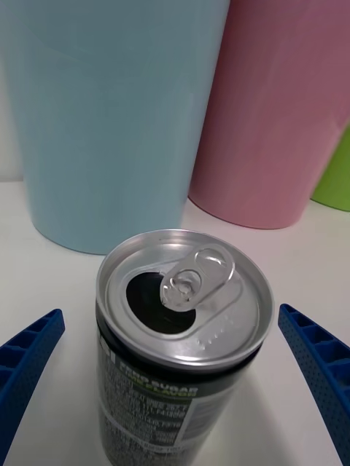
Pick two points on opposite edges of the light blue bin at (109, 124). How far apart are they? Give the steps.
True span ≈ 13.4 cm
Edge pixels: (16, 126), (201, 126)
Apparent span = 201 - 16 = 185 px
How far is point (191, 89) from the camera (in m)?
0.186
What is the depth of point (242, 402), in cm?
15.9
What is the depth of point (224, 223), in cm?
31.3
